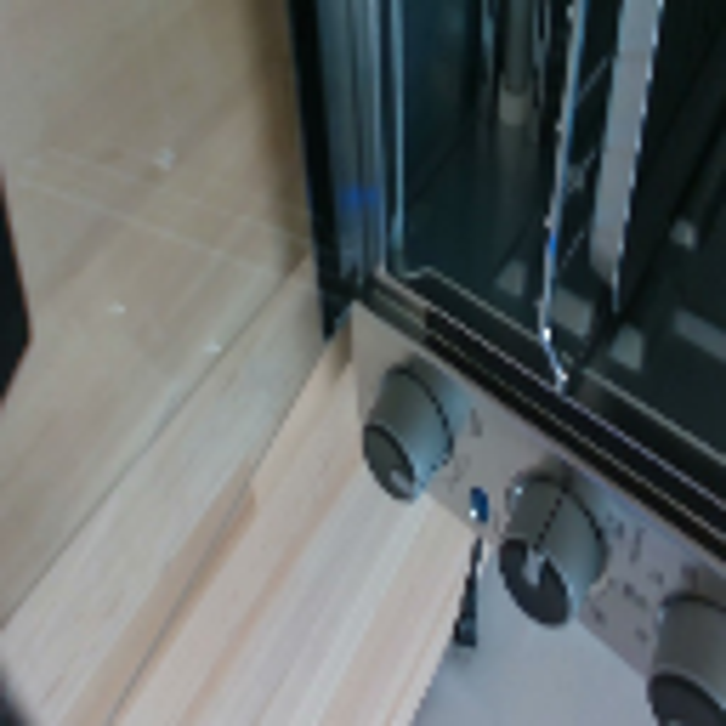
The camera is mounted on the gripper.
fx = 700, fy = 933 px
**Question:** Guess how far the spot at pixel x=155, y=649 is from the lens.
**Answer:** I'd estimate 28.2 cm.

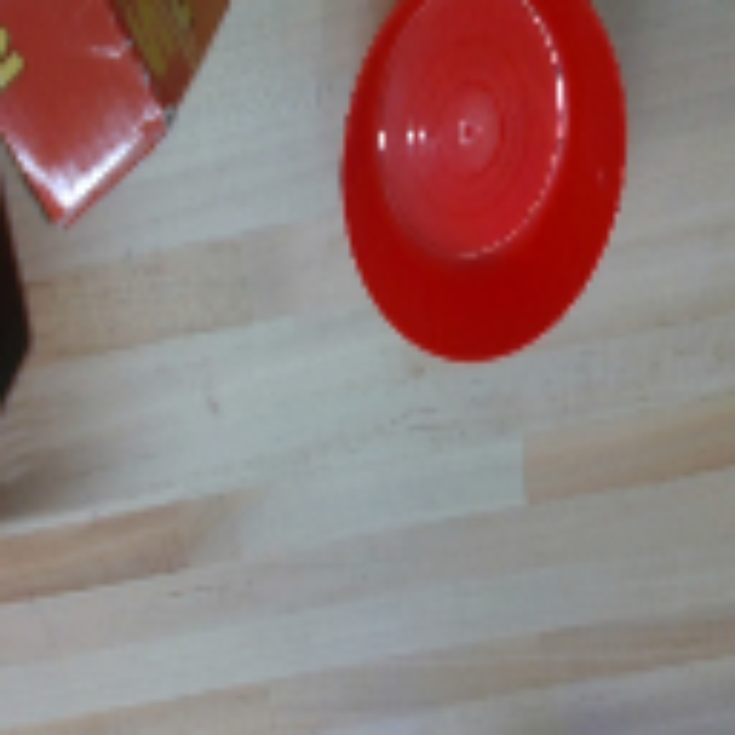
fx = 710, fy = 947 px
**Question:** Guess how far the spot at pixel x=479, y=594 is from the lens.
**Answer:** I'd estimate 42.5 cm.

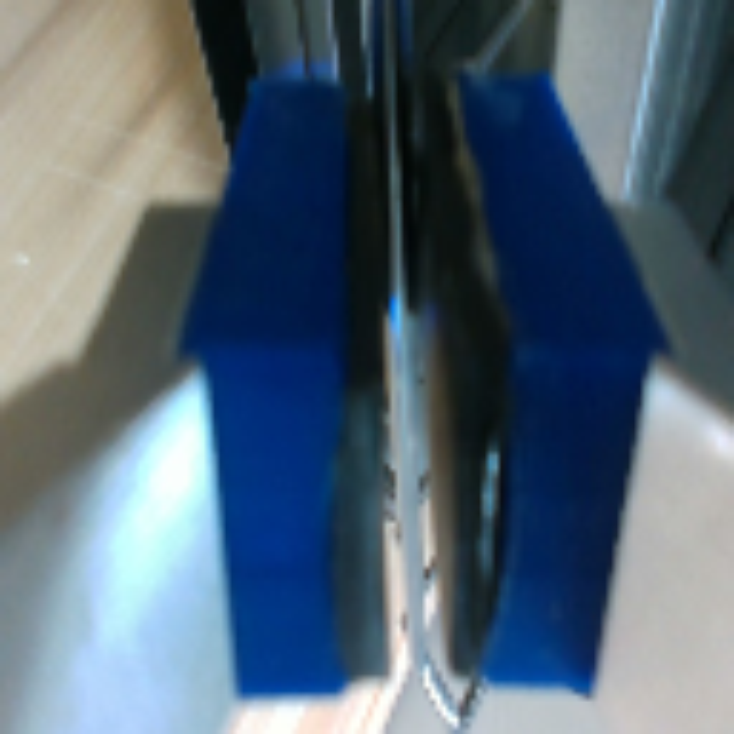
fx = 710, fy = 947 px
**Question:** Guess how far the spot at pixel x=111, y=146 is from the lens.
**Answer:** I'd estimate 16.1 cm.

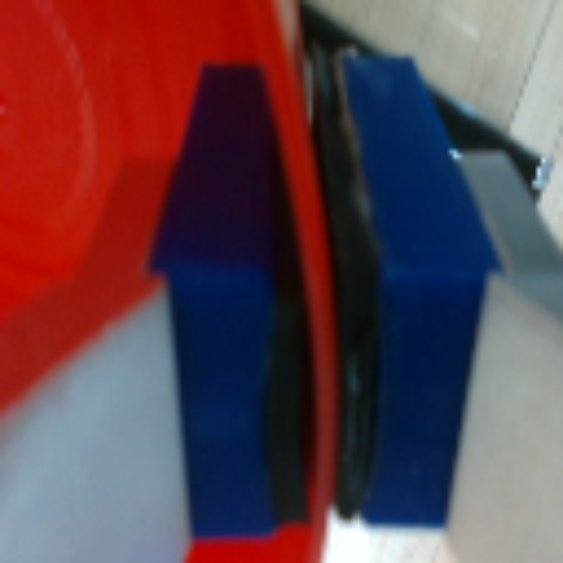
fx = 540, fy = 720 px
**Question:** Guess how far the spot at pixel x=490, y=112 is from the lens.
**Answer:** I'd estimate 31.1 cm.

